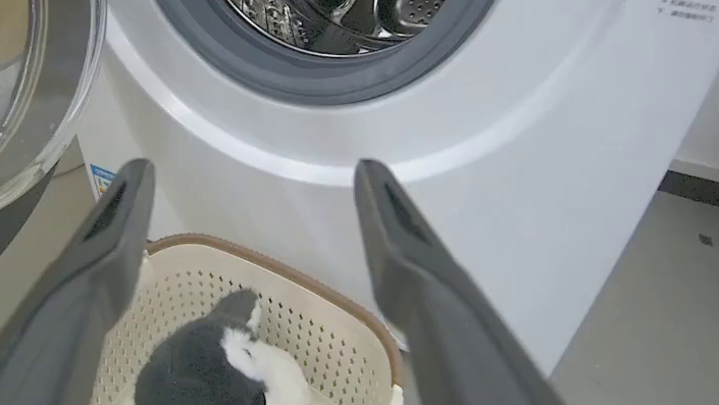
From the viewpoint of this photo, the surface at (289, 376) is 47 centimeters away.
The distance from the camera to the surface at (136, 182) is 9 centimeters.
The extra depth of the surface at (698, 200) over the surface at (334, 225) is 41 centimeters.
Of the surface at (67, 325) and the surface at (403, 89), the one sitting further away is the surface at (403, 89).
As the crow flies, the surface at (67, 325) to the surface at (170, 372) is 36 centimeters.
As far as I can tell, the surface at (170, 372) is 39 centimeters from the camera.
